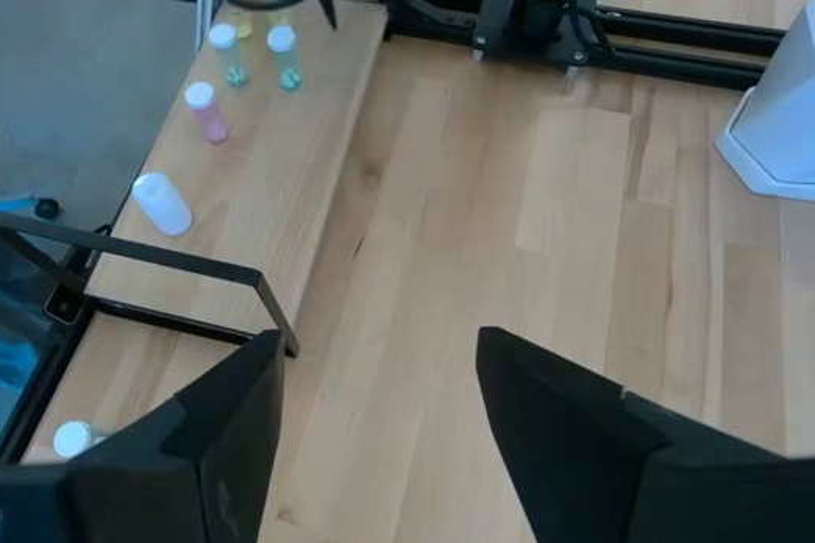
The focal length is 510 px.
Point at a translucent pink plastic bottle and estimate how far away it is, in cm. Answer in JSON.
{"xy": [200, 95], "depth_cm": 46.0}
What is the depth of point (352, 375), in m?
0.453
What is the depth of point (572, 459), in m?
0.073
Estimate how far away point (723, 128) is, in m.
0.510
